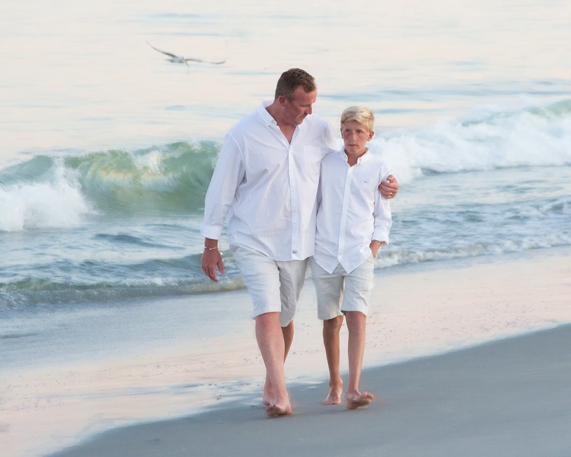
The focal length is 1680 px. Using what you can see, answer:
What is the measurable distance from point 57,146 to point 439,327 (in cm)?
2164

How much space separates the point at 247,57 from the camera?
49031 millimetres

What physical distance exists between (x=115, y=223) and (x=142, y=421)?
46.5 ft

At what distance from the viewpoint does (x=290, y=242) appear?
7.60 meters

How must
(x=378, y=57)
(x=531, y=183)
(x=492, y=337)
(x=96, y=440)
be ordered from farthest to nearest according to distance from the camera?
(x=378, y=57), (x=531, y=183), (x=492, y=337), (x=96, y=440)

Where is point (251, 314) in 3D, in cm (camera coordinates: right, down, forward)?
(-24, 61, 1191)

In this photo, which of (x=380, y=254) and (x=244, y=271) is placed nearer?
(x=244, y=271)

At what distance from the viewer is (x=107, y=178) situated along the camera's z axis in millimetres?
26750

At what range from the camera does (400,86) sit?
47.3 metres

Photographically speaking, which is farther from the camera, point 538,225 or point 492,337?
point 538,225

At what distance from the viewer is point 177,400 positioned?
27.3 feet

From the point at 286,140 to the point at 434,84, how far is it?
41.8 metres

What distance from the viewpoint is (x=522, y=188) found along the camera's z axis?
77.9ft

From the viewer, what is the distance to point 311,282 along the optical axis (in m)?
13.7

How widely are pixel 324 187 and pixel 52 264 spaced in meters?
8.64

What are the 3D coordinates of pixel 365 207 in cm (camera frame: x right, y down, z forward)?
(37, -10, 771)

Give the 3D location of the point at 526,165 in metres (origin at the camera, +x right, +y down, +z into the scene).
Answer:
(4.29, -1.12, 29.78)

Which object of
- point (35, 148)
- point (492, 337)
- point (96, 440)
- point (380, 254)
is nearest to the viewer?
point (96, 440)

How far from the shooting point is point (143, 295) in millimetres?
13734

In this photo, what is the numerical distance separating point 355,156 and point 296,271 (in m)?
0.60

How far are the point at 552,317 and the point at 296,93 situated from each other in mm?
3970

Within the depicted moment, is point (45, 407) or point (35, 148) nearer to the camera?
point (45, 407)

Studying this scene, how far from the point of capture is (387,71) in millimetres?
50812
